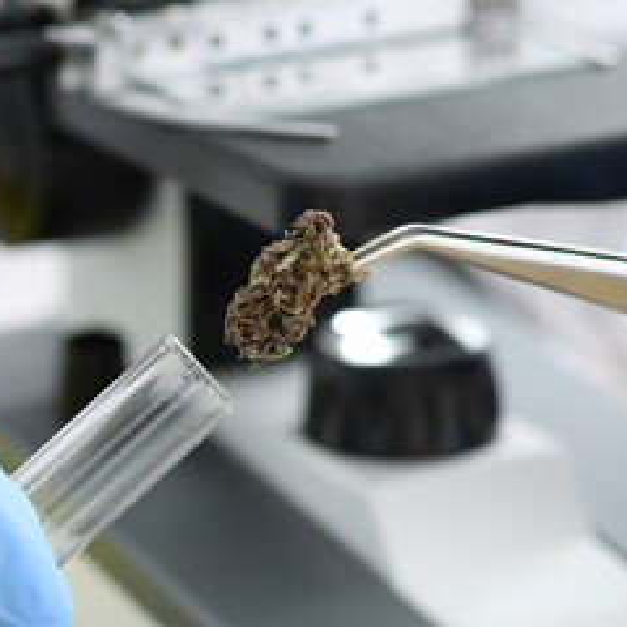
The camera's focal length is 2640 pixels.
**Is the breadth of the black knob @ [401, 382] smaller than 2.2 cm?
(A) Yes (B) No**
B

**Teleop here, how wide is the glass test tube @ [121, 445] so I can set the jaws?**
2 cm

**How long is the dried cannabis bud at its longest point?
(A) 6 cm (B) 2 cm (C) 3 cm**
C

